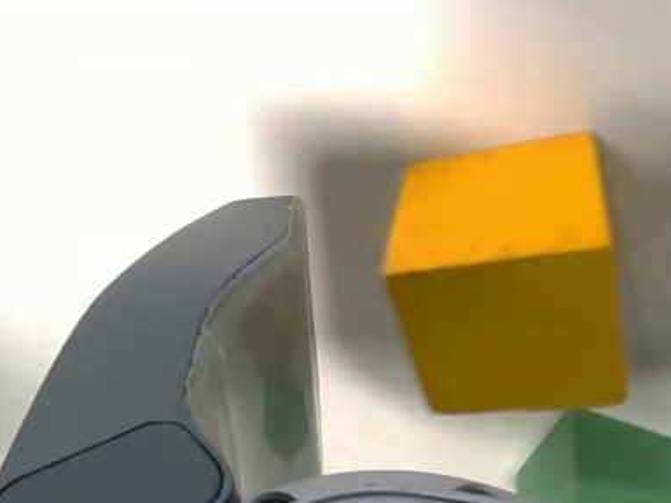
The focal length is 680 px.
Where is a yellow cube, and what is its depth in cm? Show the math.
Position in the image: (502, 266)
Endpoints: (393, 299), (614, 265)
Apparent span = sqrt((614 - 393)**2 + (299 - 265)**2) = 224 px
Actual span ~ 3.9 cm
Distance from the camera = focal length * actual span / apparent span = 680 * 3.9 / 224 = 11.8 cm
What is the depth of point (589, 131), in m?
0.14
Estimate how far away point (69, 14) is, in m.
0.15
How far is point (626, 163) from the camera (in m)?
0.14
